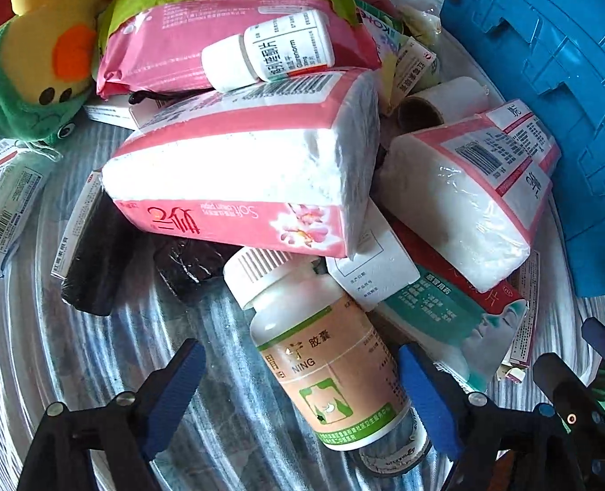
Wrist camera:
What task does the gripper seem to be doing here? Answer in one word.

Picking

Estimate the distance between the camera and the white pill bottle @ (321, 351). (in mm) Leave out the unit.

100

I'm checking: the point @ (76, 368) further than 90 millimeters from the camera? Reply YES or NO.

YES

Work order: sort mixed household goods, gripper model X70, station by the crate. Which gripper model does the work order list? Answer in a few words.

Model X70

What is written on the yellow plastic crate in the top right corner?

The crate is blue, not yellow.

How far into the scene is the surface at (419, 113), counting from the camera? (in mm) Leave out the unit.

185

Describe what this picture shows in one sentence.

A two-fingered gripper reaches toward a cluttered pile of tissue packs, bottles, boxes and a plush toy on a grey-blue streaked surface, with a blue plastic crate at the side.

